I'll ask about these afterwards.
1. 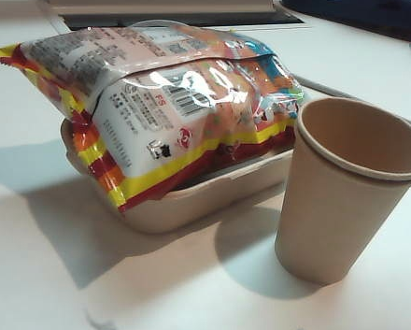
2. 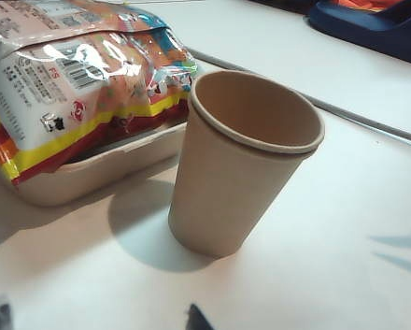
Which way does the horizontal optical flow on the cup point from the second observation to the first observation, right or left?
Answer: Right
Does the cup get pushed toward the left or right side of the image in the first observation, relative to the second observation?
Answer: Right
